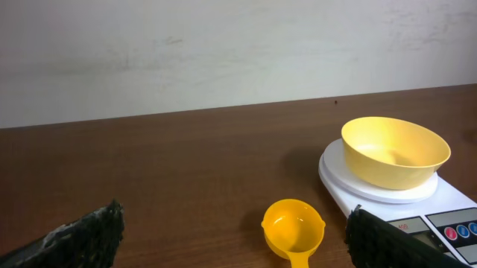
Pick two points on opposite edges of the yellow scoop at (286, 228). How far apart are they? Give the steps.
Physical span: about 6.2 cm
Edge pixels: (264, 217), (318, 245)
Apparent span = sqrt((318 - 264)^2 + (245 - 217)^2) = 61 px
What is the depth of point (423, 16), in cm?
59.0
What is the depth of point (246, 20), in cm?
54.1
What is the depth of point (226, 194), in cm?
35.2
